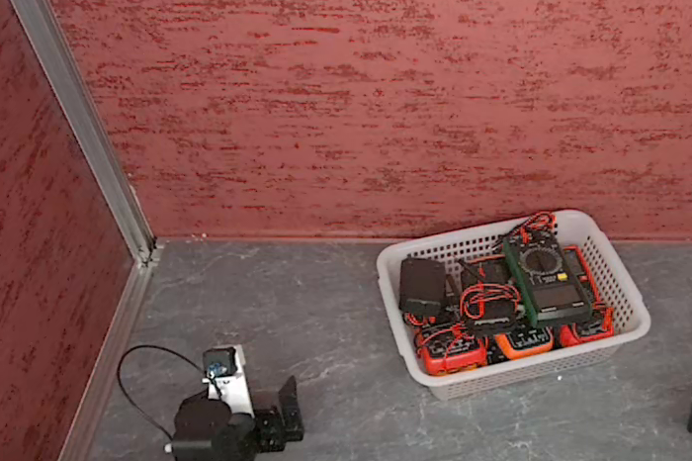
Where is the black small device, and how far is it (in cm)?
(420, 285), 106.1 cm
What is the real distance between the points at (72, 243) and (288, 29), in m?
0.450
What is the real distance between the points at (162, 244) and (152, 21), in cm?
40.8
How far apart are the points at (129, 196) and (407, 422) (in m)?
0.607
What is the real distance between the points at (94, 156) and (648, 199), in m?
0.887
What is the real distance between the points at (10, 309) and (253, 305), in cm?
33.8
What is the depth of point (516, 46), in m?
0.981
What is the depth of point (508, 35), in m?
0.966
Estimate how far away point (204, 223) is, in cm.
125.1
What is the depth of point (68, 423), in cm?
105.3
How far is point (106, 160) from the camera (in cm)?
110.7
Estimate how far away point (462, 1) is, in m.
0.931
